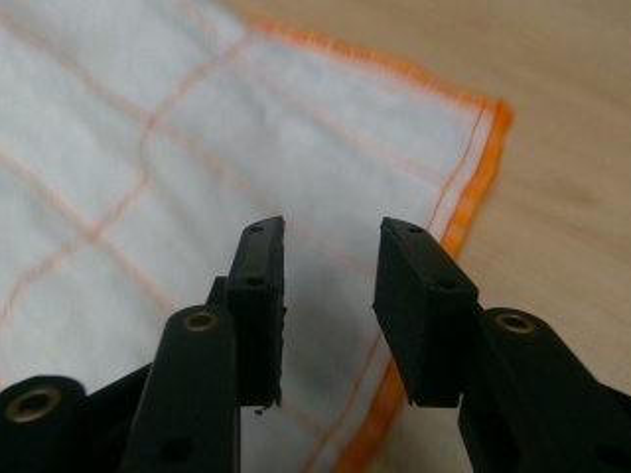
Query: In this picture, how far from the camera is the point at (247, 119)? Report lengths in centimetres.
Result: 15.5
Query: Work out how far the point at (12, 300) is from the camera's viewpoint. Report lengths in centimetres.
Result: 11.5
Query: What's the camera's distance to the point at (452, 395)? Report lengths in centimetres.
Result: 7.5
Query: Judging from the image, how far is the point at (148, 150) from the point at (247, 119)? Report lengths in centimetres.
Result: 3.7
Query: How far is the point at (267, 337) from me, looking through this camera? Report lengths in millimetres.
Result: 72
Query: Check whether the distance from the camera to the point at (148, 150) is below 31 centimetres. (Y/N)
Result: Y
